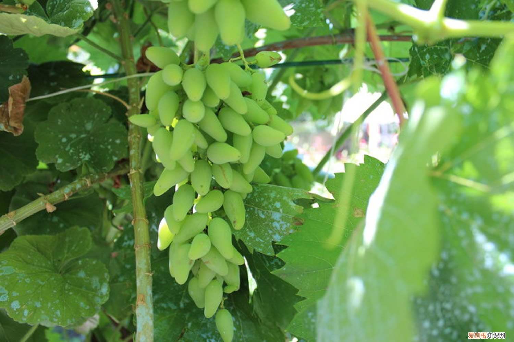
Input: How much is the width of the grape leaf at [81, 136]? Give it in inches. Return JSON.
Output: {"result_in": 3.7}
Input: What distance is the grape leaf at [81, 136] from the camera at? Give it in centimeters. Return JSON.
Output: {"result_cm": 86.2}
